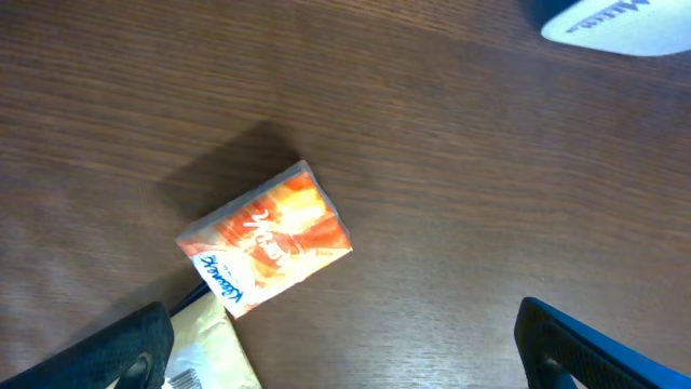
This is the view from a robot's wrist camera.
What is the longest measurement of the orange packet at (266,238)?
7.4 centimeters.
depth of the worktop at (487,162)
21.3 centimeters.
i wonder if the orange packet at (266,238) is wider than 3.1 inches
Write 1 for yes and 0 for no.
0
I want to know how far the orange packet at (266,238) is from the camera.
17.3 centimeters.
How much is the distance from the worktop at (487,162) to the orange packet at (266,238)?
13.8 centimeters.
